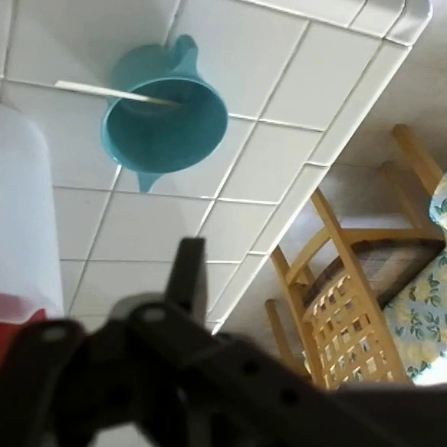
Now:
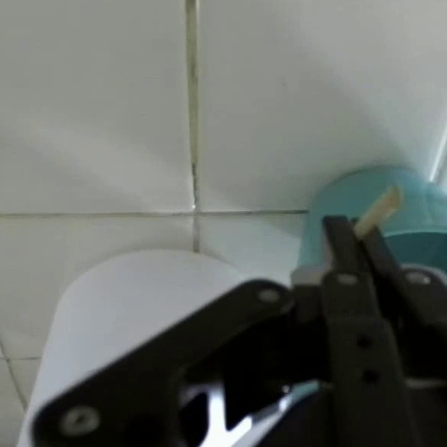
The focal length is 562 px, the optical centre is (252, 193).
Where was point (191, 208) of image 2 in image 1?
[0, 75]
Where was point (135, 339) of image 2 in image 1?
out of view
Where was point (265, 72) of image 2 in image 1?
[60, 2]
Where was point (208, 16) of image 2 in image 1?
out of view
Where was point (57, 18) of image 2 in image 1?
out of view
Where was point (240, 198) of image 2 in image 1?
[34, 75]
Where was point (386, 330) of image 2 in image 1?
on the gripper
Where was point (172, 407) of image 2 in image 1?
on the gripper
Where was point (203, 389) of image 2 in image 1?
on the gripper
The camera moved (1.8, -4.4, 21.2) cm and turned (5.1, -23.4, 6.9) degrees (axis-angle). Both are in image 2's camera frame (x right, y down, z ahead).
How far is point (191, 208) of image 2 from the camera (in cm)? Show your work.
Same point in image 1: (0, 75)
Lens distortion: small
Without the rotation = (0, 75) rotated by (-5.1, 23.4, -6.9) degrees = (238, 150)
Parallax in y = 150 - 208 = -58 px
Pixels from centre = 150 - 193 = -43 px
Depth = (focal length * move down - pixels from centre * move ahead) / parallax = (562 * (-4.4) - (-43) * 21.2) / (-58) = (-2472.8 - (-911.6)) / (-58) = -1561.2 / (-58) = 26.9 cm
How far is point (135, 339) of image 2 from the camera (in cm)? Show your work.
Same point in image 1: out of view, so can't triangulate
Estimated depth ~ 23.4 cm
